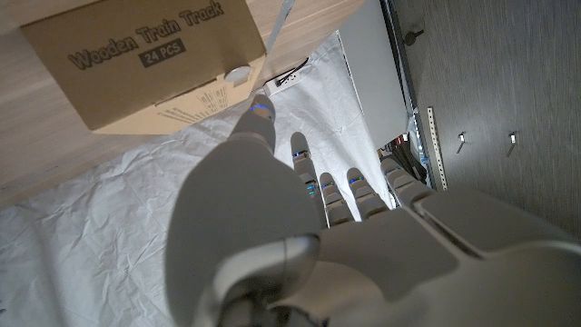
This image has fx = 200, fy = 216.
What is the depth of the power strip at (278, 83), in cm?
73.7
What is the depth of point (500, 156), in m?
1.327
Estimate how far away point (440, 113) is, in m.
1.558
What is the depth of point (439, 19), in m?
1.272
